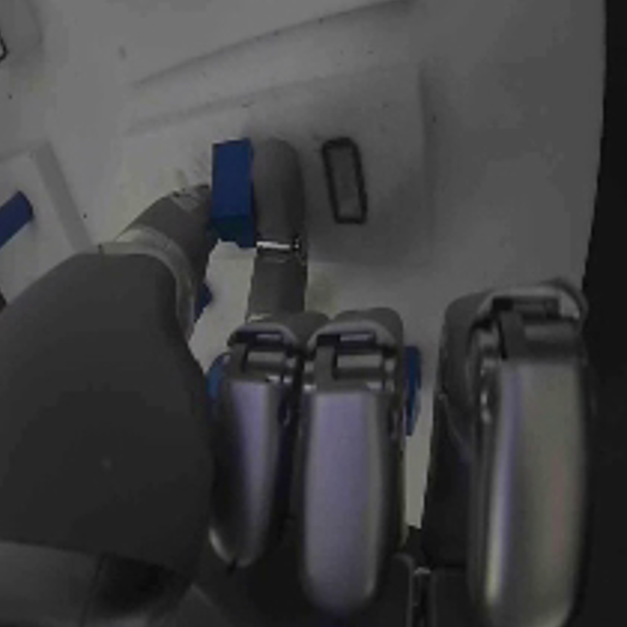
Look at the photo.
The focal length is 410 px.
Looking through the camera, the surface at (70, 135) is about 16 centimeters away.
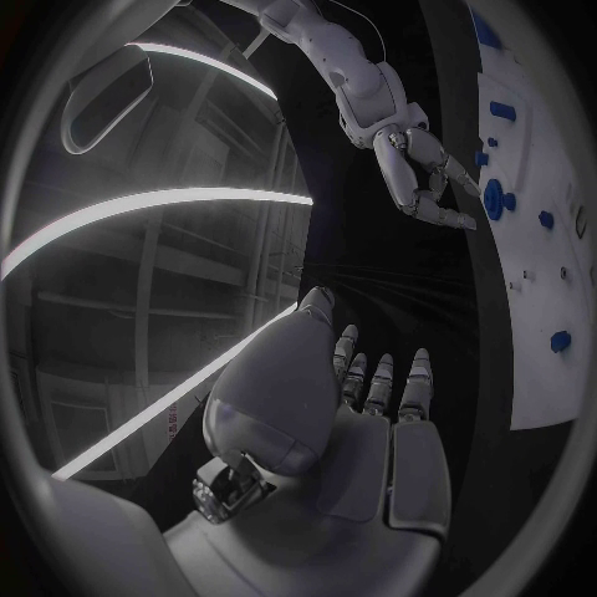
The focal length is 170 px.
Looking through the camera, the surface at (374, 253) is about 123 centimeters away.
